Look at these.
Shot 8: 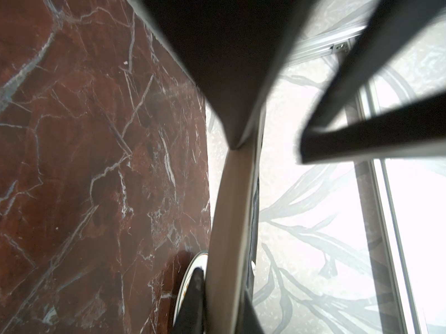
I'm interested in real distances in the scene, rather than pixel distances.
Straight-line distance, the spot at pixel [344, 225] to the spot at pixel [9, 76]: 22.3 inches.
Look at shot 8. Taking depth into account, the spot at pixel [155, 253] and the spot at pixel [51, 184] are 6.6 inches apart.
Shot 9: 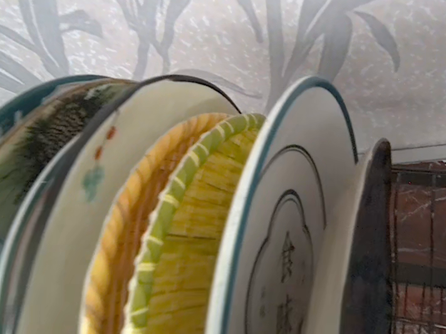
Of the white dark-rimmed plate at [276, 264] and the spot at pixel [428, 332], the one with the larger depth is the spot at pixel [428, 332].
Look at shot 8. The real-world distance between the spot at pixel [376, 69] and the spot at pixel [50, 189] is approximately 9.1 inches.
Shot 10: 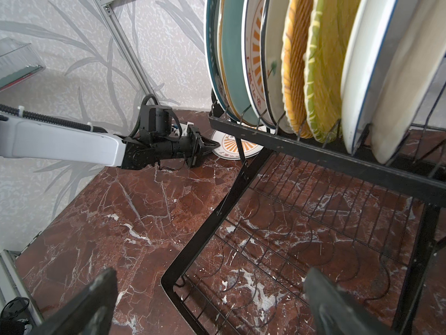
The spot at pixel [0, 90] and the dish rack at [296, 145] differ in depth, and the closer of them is the dish rack at [296, 145].
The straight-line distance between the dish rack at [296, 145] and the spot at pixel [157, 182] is 18.3 inches.
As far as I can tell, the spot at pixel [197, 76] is 27.2 inches from the camera.
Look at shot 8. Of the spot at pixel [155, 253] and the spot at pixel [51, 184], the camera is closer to the spot at pixel [51, 184].
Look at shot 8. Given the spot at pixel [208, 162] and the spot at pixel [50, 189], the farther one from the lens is the spot at pixel [208, 162].
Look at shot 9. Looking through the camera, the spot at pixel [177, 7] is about 18.0 inches away.
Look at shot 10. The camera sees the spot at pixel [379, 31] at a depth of 4.3 inches.
